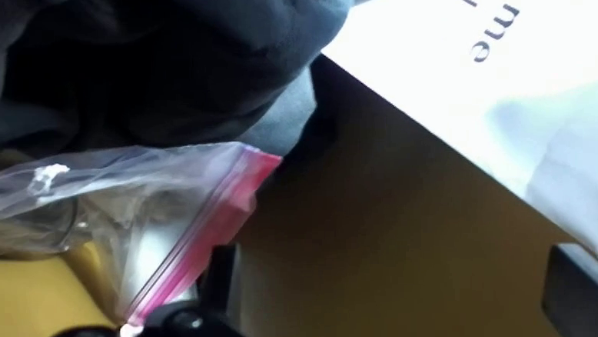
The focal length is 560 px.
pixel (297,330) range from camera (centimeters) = 46.2
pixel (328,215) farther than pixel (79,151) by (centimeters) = 12.1
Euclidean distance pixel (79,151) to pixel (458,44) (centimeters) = 23.7
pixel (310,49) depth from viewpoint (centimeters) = 25.9
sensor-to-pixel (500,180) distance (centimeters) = 32.8
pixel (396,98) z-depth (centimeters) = 37.1
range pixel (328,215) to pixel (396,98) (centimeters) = 12.1
